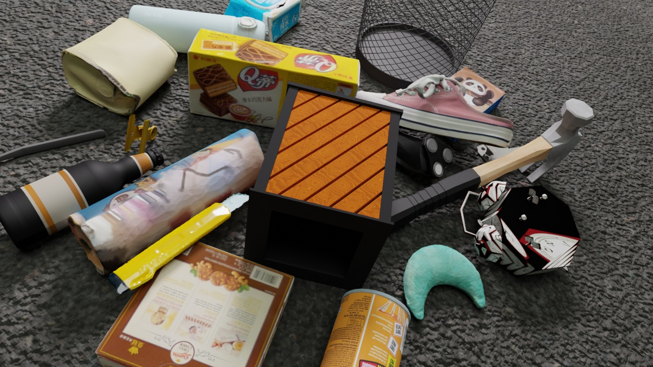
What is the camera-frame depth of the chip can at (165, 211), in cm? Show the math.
Edges: (81, 245), (263, 153)
Actual size across the line of sight: about 23.8 cm
Size in the image = sqrt((263 - 81)^2 + (245 - 153)^2) = 204 px
Focal length: about 470 px
Distance = focal length * actual size / size in the image = 470 * 23.8 / 204 = 54.8 cm
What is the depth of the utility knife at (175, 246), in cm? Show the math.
Edges: (115, 287), (246, 194)
Actual size across the line of sight: about 17.1 cm
Size in the image = sqrt((246 - 115)^2 + (287 - 194)^2) = 161 px
Distance = focal length * actual size / size in the image = 470 * 17.1 / 161 = 49.9 cm
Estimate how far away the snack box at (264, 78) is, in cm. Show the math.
Edges: (188, 61), (356, 94)
Actual size across the line of sight: about 24.5 cm
Size in the image = sqrt((356 - 188)^2 + (94 - 61)^2) = 171 px
Distance = focal length * actual size / size in the image = 470 * 24.5 / 171 = 67.3 cm
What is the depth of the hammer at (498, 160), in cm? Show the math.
Edges: (392, 224), (592, 118)
Actual size across the line of sight: about 30.8 cm
Size in the image = sqrt((592 - 392)^2 + (224 - 118)^2) = 226 px
Distance = focal length * actual size / size in the image = 470 * 30.8 / 226 = 64.1 cm
